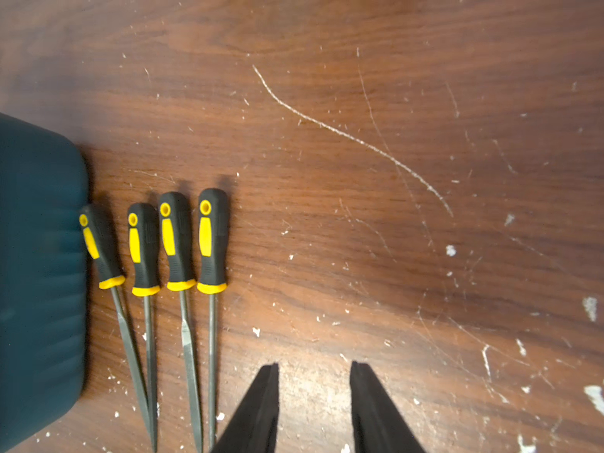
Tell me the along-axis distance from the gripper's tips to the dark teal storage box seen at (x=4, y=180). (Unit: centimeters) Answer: ~9.5 cm
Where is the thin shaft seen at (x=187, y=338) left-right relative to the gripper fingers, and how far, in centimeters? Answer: Left by 8.5 cm
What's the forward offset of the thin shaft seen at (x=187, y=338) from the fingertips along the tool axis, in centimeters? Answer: ~7.0 cm
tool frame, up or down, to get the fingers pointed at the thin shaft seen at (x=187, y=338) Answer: Down
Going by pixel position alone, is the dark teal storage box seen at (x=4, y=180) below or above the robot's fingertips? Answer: Above
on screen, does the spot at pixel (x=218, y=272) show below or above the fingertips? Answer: Above
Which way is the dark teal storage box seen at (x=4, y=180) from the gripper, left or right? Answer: Left
